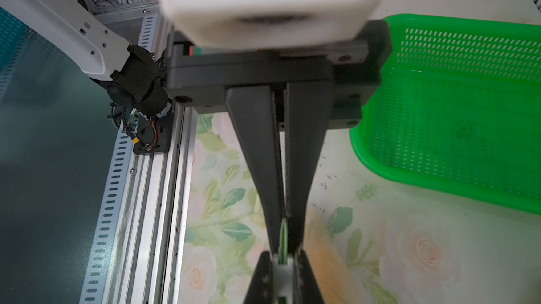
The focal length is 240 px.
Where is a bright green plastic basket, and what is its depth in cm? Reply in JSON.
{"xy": [500, 113], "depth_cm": 40.5}
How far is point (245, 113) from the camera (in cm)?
10.0
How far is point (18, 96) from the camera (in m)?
0.572
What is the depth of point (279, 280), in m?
0.093
